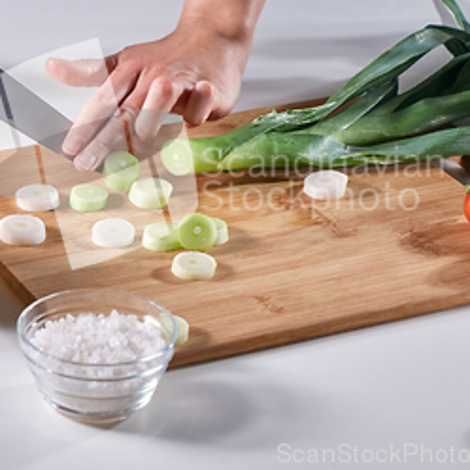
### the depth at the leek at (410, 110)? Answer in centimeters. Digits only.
96.6

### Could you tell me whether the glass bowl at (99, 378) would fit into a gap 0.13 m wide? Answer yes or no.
yes

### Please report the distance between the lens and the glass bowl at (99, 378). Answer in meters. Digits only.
0.681

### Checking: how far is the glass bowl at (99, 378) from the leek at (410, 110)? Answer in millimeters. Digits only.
374

